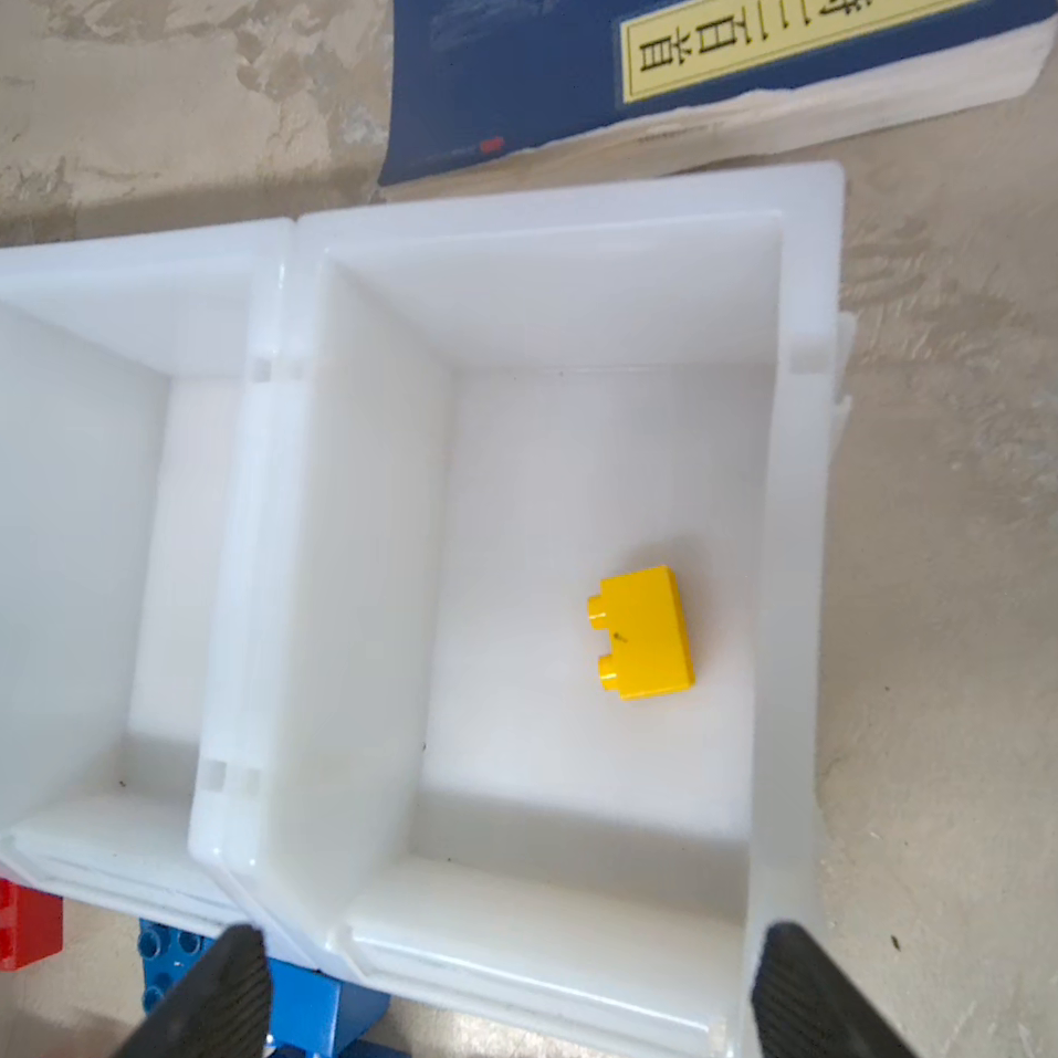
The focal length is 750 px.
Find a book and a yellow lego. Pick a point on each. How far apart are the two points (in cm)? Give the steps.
Book: pixel (609, 39), depth: about 22.7 cm
Yellow lego: pixel (631, 609), depth: about 20.5 cm
Difference in the image plane: about 16.0 cm
Depth difference = 22.7 - 20.5 = 2.2 cm
Straight-line distance = sqrt(difference in the image plane^2 + depth difference^2) = sqrt(16.0^2 + 2.2^2) = 16.2 cm
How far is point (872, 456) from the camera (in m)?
0.20
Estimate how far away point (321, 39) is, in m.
0.29
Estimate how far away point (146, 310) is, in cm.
22.0
